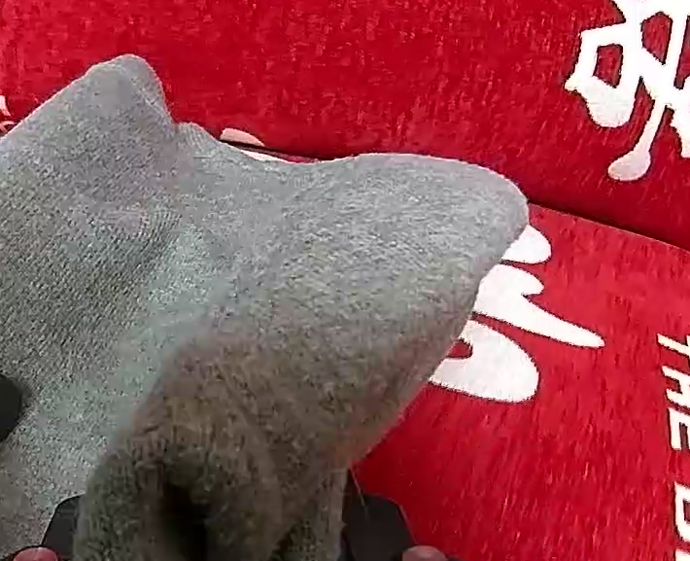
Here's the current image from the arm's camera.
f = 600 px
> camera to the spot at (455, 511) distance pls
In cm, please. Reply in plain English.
Relative to the camera, the spot at (455, 511) sits at a depth of 23.5cm.
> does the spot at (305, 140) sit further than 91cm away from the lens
no
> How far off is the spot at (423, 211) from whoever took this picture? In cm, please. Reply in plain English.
In camera coordinates, the spot at (423, 211) has a depth of 15.3cm.
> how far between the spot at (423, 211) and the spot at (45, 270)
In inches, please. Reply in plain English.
A string stretched from the spot at (423, 211) to the spot at (45, 270) would measure 4.1in.
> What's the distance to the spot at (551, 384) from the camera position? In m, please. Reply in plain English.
Seen from the camera, the spot at (551, 384) lies at a depth of 0.301m.
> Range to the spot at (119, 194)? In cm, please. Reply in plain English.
The z-distance from the camera to the spot at (119, 194) is 18.7cm.
